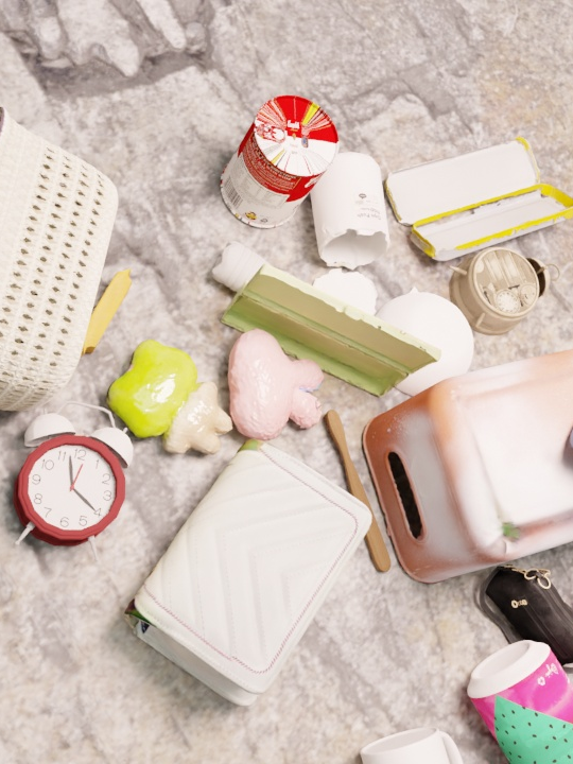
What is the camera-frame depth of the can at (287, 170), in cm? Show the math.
Edges: (315, 103), (241, 221)
Real size parallel to the image plane ≈ 14.0 cm
Size in pixels = sqrt((315 - 241)^2 + (221 - 103)^2) = 139 px
Focal length ≈ 970 px
Distance from the camera = focal length * real size / size in pixels = 970 * 14.0 / 139 = 97.7 cm
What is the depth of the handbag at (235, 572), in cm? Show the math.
Edges: (315, 470), (183, 670)
Real size parallel to the image plane ≈ 21.1 cm
Size in pixels = sqrt((315 - 183)^2 + (670 - 470)^2) = 240 px
Distance from the camera = focal length * real size / size in pixels = 970 * 21.1 / 240 = 85.3 cm
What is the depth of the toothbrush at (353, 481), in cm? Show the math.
Edges: (329, 410), (386, 572)
Real size parallel to the image plane ≈ 16.9 cm
Size in pixels = sqrt((386 - 329)^2 + (572 - 410)^2) = 172 px
Distance from the camera = focal length * real size / size in pixels = 970 * 16.9 / 172 = 95.3 cm
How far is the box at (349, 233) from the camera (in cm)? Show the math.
Edges: (347, 151), (355, 307)
Real size parallel to the image plane ≈ 16.1 cm
Size in pixels = sqrt((355 - 347)^2 + (307 - 151)^2) = 156 px
Distance from the camera = focal length * real size / size in pixels = 970 * 16.1 / 156 = 100.1 cm
